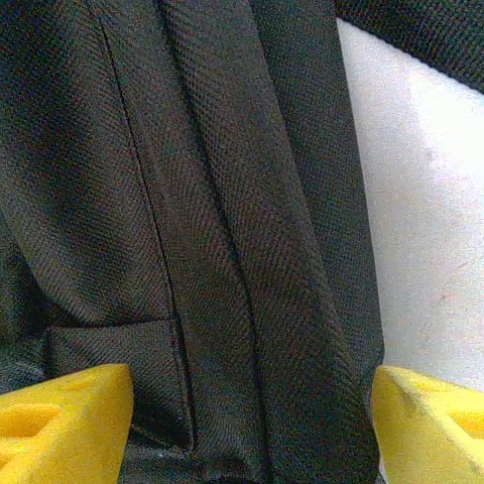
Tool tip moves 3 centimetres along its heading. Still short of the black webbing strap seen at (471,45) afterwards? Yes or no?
yes
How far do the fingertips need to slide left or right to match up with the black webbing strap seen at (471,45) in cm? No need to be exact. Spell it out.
right: six centimetres
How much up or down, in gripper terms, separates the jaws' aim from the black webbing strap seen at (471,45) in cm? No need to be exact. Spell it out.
up: seven centimetres
